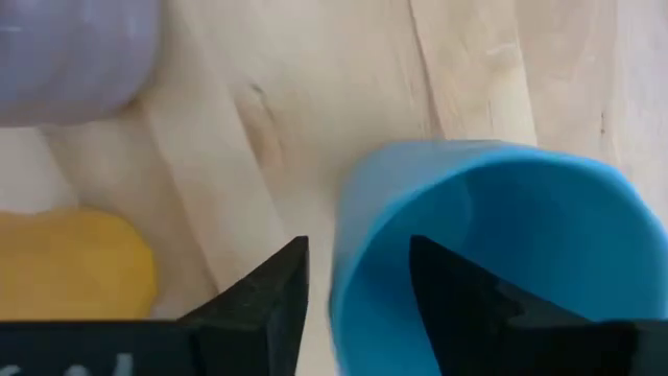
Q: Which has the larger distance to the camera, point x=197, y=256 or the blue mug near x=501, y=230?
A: point x=197, y=256
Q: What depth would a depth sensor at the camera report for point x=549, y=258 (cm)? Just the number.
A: 10.8
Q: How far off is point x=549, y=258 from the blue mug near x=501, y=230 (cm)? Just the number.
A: 2.5
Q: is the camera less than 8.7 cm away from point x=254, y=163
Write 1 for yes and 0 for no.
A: 0
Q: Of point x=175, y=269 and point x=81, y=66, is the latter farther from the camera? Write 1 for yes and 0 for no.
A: 0
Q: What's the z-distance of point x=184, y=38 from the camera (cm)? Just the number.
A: 14.5
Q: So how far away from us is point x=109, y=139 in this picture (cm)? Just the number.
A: 15.3
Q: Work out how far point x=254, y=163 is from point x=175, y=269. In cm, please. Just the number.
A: 6.9
